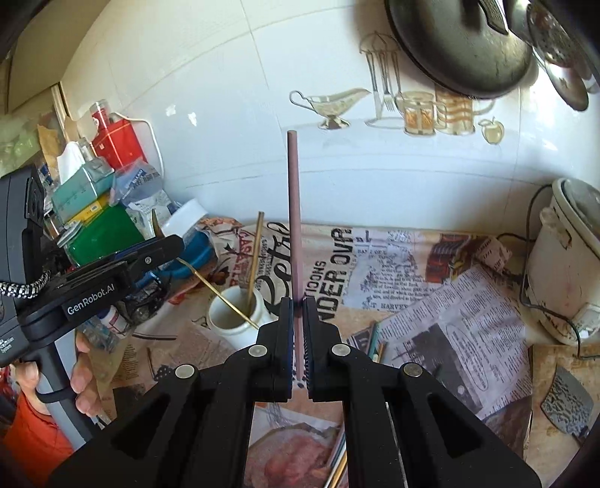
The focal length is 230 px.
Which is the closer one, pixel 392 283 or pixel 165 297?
pixel 392 283

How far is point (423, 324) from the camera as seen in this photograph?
12.46 inches

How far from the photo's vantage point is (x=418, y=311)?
13.30 inches

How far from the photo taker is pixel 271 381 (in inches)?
2.65

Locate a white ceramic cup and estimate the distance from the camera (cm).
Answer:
(232,335), 29.4 cm

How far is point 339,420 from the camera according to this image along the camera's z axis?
0.805 ft

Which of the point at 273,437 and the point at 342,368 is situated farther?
the point at 273,437

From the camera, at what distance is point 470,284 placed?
33.7 cm

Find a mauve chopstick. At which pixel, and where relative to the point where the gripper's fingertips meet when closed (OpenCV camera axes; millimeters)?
[294,225], offset (0, -48, -7)

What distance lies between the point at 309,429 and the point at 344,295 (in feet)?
0.783

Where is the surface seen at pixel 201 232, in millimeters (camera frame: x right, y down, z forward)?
(-224, -37, 536)

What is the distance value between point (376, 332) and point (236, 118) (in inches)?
17.91

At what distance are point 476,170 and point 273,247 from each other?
0.470 m

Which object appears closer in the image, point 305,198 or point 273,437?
point 273,437

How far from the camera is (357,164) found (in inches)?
15.03

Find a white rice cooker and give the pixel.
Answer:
(566, 274)

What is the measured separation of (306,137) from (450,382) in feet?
1.516

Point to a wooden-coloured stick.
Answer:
(255, 255)

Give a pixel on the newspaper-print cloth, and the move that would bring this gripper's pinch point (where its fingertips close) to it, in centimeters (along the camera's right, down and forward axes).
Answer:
(431, 300), offset (23.9, 5.4, 21.5)

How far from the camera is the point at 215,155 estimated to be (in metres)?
0.466

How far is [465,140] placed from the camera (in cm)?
27.0

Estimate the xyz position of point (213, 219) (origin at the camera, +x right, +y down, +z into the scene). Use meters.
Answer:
(-0.187, -0.068, 0.521)
